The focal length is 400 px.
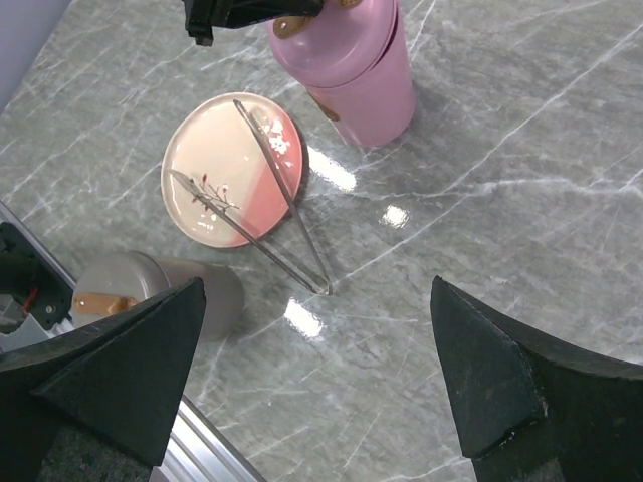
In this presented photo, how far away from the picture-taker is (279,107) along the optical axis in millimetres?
508

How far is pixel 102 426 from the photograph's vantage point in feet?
0.277

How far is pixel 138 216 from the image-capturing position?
1.877 ft

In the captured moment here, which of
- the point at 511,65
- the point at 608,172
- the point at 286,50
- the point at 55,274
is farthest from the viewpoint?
the point at 55,274

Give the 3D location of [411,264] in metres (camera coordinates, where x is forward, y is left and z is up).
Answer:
(0.455, -0.095, -0.029)

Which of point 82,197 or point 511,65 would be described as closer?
point 511,65

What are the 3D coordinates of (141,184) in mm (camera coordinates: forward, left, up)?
(577, 276, 80)

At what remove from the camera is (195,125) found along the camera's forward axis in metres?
0.551

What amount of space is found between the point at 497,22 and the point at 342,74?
26.8cm

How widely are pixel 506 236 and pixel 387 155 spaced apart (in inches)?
6.51

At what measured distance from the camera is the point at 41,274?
0.598 m

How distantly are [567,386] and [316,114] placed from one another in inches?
19.17

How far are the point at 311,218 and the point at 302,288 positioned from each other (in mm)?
88

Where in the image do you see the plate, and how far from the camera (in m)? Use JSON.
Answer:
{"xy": [201, 151], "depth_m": 0.543}

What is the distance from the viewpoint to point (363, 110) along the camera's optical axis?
15.22 inches

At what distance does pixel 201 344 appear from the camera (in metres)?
0.518

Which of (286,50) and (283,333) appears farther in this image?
(283,333)

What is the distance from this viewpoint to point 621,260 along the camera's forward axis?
0.397 metres
